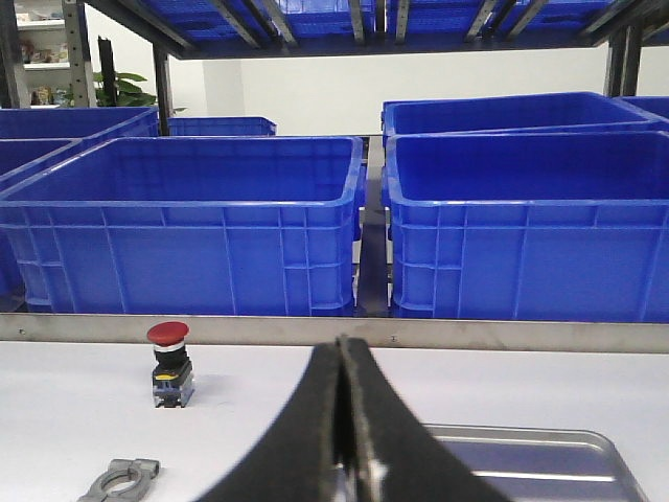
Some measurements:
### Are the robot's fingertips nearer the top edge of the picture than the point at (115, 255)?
No.

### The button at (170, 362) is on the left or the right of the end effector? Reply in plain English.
It's left for the button at (170, 362).

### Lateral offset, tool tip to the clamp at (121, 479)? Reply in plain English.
Should be 167 millimetres to the left.

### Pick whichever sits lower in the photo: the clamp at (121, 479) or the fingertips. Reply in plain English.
The clamp at (121, 479) is lower in the photo.

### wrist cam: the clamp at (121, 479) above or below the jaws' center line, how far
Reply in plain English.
Shift 246 millimetres down to line up.

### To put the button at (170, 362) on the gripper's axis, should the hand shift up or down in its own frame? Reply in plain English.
Shift down.

